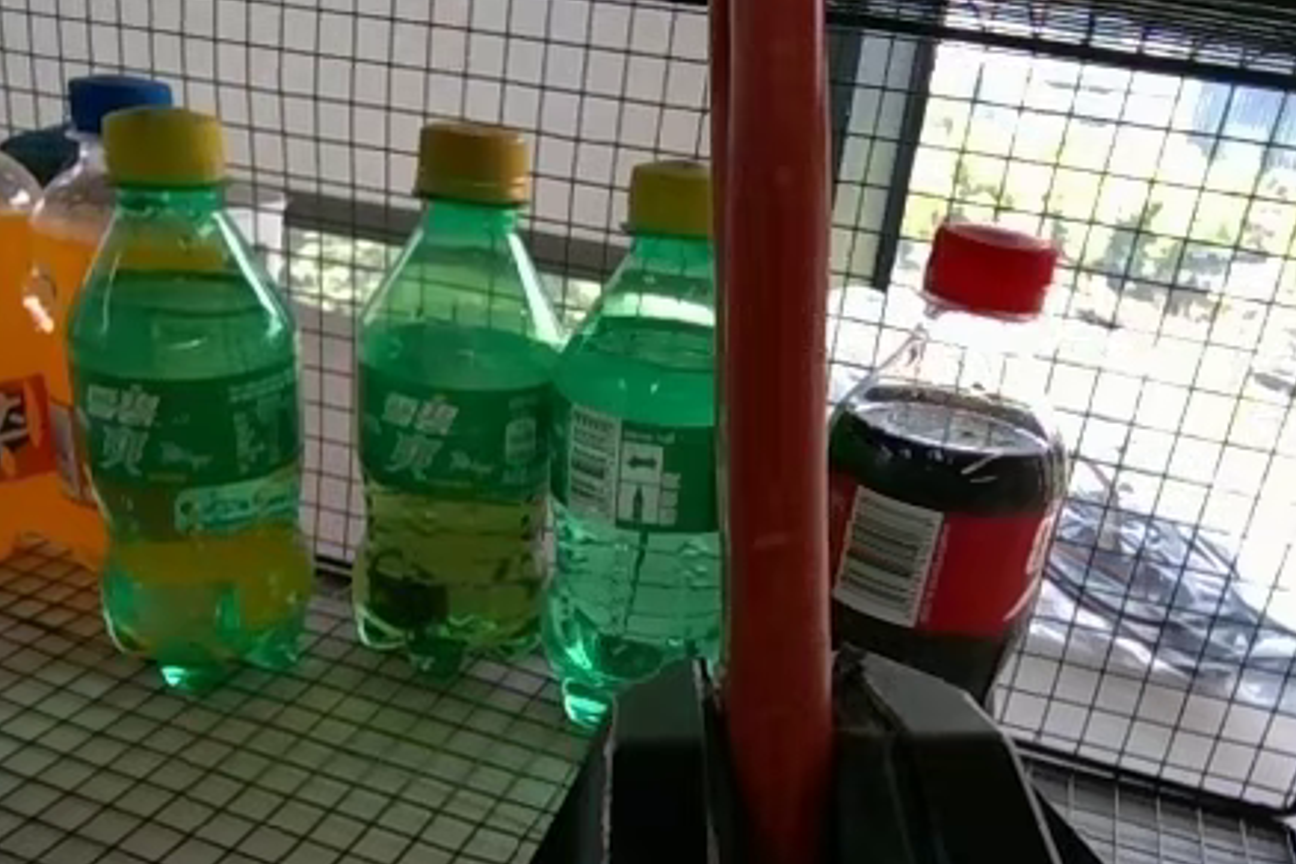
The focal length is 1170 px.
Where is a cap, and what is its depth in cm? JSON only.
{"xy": [986, 264], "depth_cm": 26.5}
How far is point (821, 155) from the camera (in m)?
0.070
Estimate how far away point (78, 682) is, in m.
0.338
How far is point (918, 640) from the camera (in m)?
0.272
